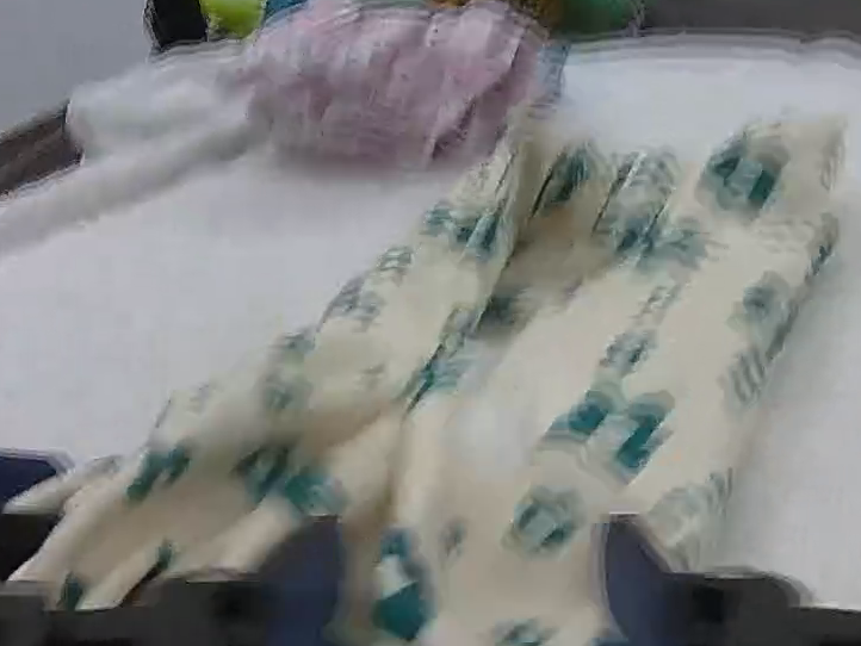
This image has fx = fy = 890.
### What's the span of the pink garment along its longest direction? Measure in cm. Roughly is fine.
19 centimeters

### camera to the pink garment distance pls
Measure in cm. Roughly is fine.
46 centimeters

